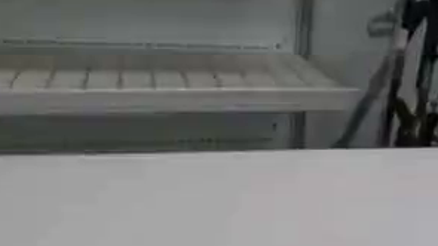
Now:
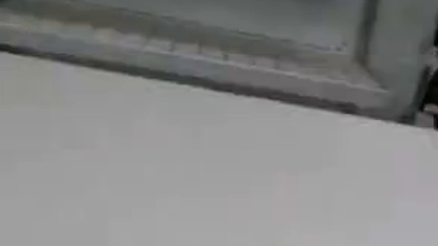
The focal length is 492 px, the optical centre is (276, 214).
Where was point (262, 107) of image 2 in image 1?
[231, 169]
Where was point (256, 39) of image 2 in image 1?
[181, 50]
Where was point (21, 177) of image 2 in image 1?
out of view
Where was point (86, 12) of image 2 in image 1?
out of view
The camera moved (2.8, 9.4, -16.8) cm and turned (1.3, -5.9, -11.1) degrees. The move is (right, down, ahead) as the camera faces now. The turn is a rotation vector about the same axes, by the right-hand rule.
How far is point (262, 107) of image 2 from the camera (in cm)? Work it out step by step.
Same point in image 1: (231, 169)
Lens distortion: small
With the camera's turn undone = (231, 169) rotated by (-1.3, 5.9, 11.1) degrees = (290, 177)
Shift in y = 177 - 107 = 70 px
Pixels from centre = 177 - 214 = -37 px
Depth = (focal length * move down - pixels from centre * move ahead) / shift = (492 * 9.4 - (-37) * (-16.8)) / 70 = (4624.8 - 621.6) / 70 = 4003.2 / 70 = 57.2 cm
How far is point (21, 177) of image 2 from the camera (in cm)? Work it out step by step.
Same point in image 1: out of view, so can't triangulate
Depth by eye ~ 33.6 cm
